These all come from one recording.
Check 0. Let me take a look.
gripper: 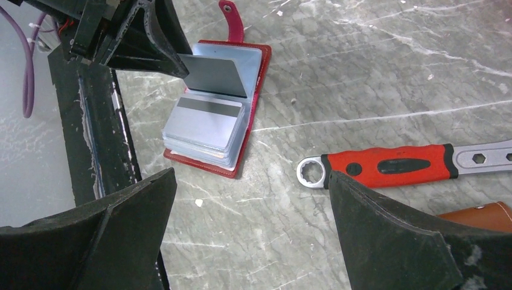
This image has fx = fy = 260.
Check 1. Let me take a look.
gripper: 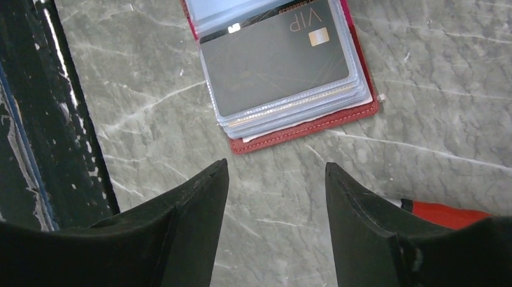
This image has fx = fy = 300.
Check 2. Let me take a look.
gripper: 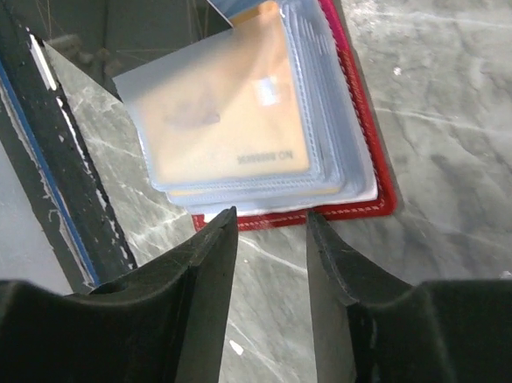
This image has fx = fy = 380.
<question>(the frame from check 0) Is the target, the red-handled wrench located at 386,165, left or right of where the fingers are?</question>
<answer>right</answer>
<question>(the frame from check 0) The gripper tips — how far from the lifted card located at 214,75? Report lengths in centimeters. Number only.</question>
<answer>16.6</answer>
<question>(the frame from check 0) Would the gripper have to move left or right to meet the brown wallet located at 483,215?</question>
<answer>right</answer>
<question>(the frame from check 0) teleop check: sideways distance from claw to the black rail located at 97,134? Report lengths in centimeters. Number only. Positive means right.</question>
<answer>-24.1</answer>
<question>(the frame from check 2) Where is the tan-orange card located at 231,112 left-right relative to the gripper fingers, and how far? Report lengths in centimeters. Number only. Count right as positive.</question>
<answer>-1.3</answer>
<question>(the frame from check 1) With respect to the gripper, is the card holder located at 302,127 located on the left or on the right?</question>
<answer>right</answer>
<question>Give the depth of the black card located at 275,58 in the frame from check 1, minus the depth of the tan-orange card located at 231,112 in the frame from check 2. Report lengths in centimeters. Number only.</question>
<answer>5.1</answer>
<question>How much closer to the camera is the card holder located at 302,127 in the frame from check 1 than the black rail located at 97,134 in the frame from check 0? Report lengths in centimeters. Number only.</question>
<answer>19.0</answer>
